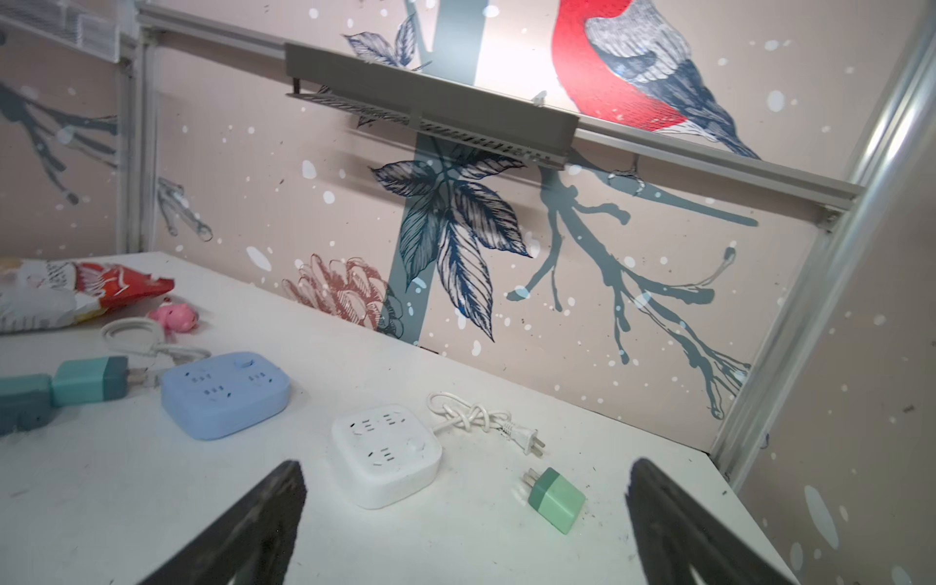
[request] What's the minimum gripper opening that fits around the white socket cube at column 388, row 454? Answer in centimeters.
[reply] 10.4 centimeters.
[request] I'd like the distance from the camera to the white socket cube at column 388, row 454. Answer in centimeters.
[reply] 32.0 centimeters.
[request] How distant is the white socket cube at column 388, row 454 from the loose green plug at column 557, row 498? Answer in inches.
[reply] 6.9 inches.
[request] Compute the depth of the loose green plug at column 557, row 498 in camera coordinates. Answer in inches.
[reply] 13.1 inches.
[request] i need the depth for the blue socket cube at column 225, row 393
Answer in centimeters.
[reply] 33.2 centimeters.
